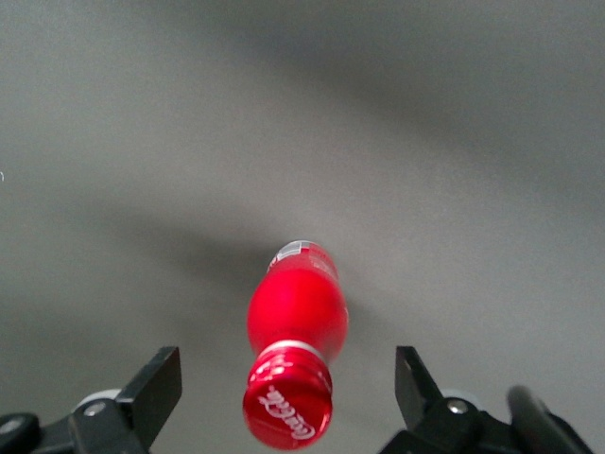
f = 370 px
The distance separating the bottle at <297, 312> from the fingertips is 2.3 cm.
